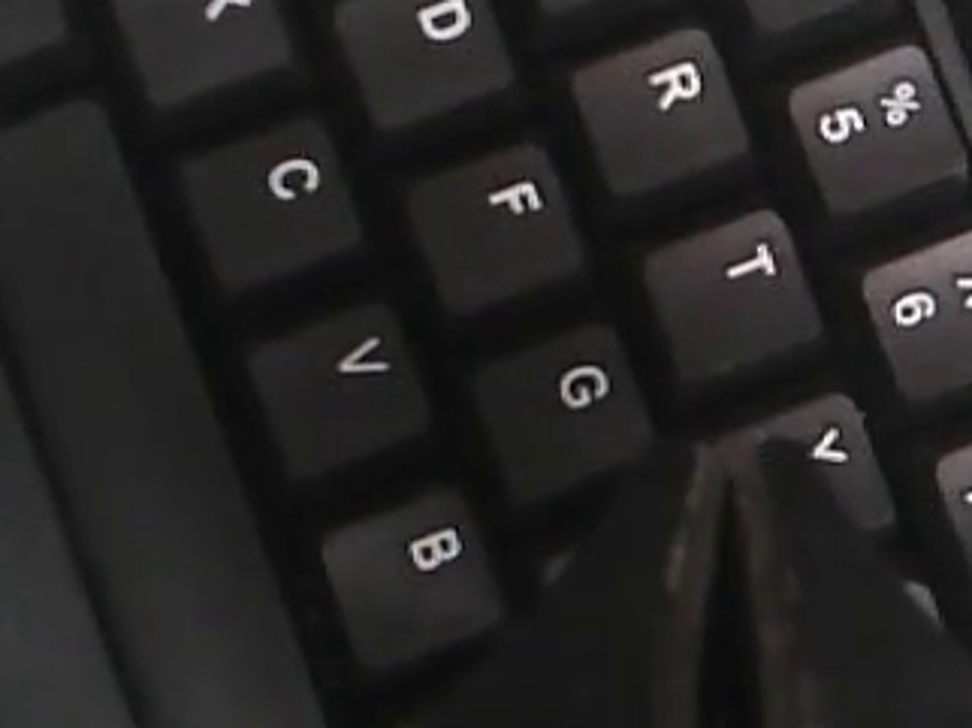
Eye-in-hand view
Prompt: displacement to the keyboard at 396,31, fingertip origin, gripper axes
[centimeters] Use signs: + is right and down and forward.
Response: -3.2, -3.9, +4.3

